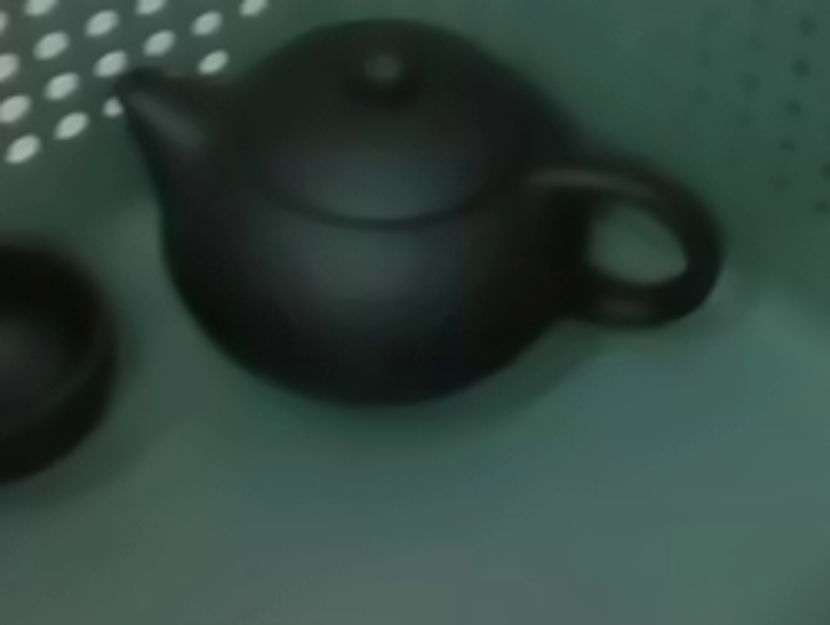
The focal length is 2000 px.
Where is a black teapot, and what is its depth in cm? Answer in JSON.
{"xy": [380, 204], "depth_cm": 37.1}
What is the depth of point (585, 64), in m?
0.417
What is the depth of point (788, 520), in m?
0.376
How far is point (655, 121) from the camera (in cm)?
41.2
